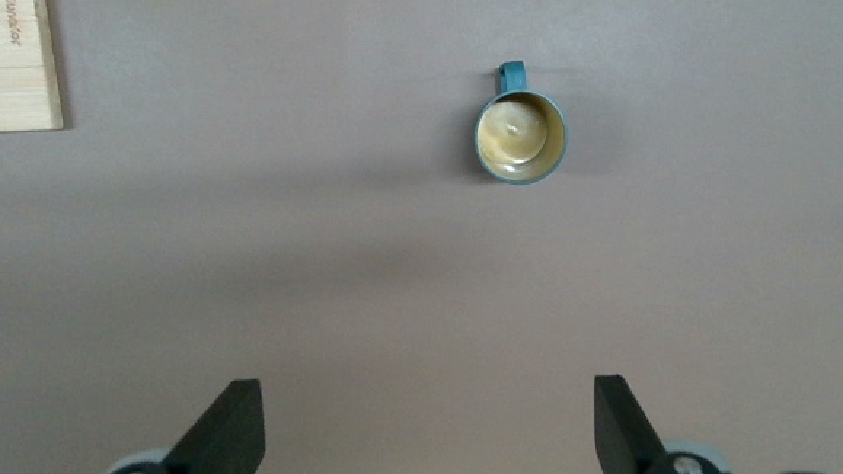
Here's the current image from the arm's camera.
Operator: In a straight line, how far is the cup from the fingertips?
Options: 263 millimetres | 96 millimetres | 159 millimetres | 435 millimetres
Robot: 435 millimetres
